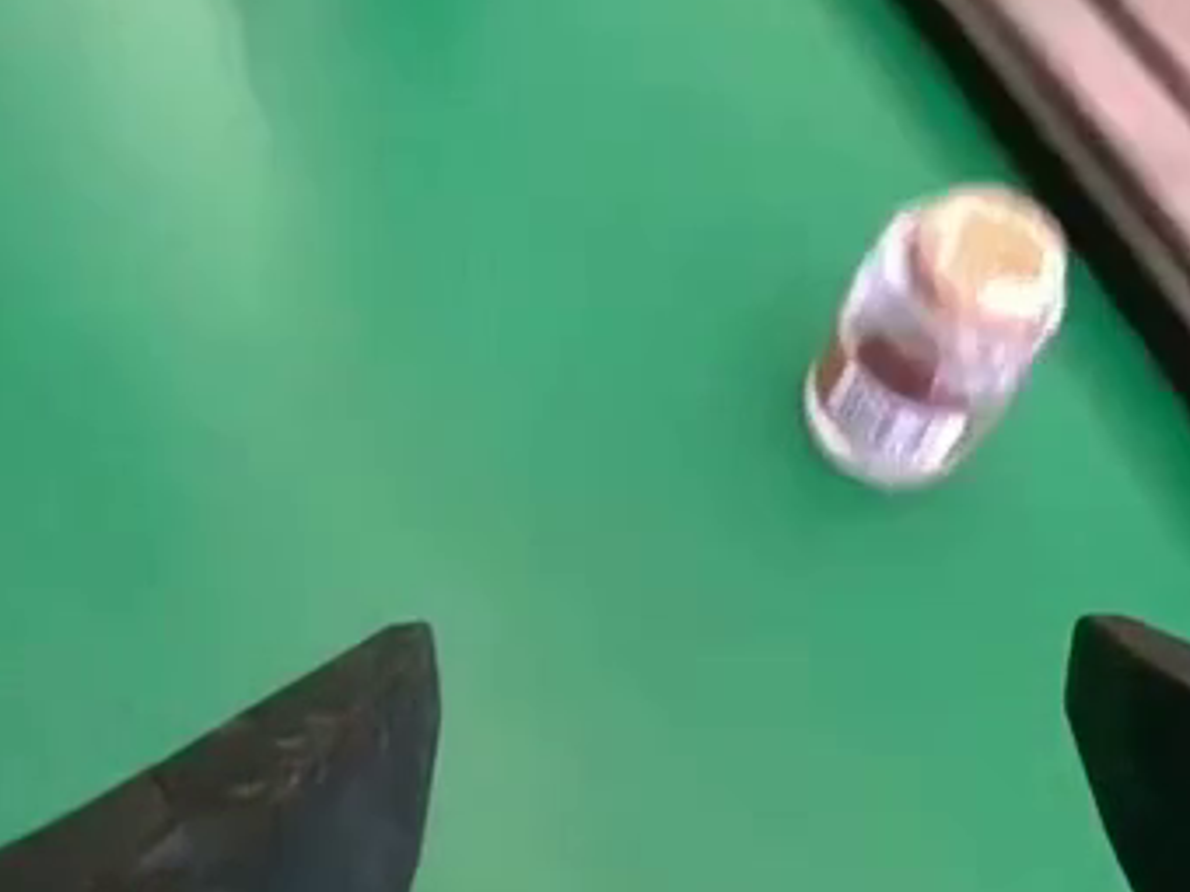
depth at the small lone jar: 22.0 centimeters
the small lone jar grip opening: 3.9 centimeters
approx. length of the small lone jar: 6.8 centimeters
